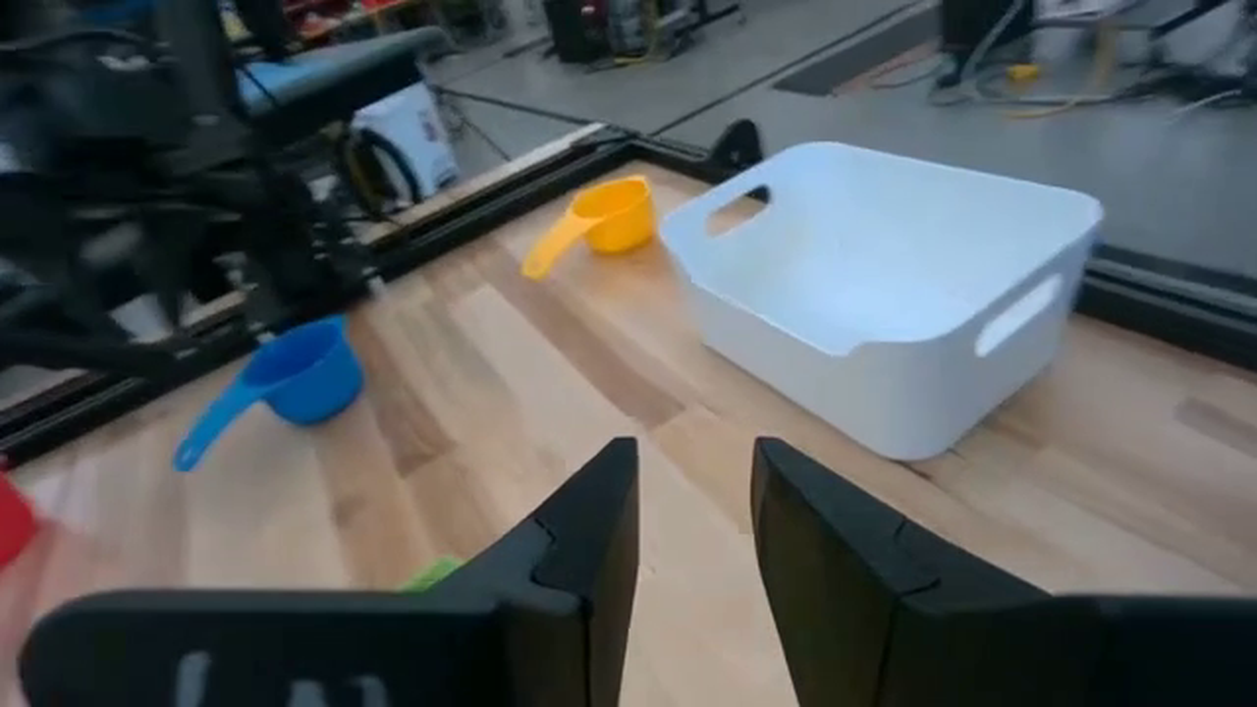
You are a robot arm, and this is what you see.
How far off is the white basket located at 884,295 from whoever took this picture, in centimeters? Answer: 41.2
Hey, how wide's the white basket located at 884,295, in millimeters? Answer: 202
